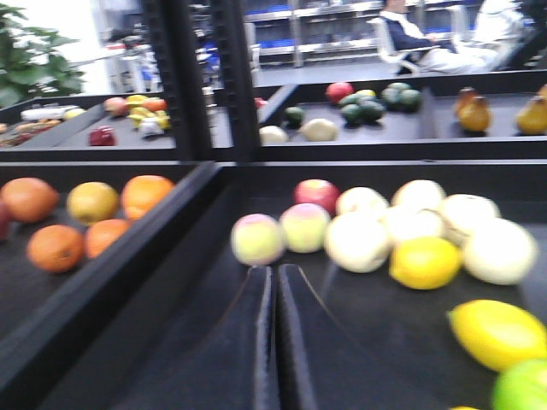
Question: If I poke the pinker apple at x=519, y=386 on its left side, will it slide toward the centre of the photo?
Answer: No

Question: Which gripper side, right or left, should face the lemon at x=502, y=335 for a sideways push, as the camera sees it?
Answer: Right

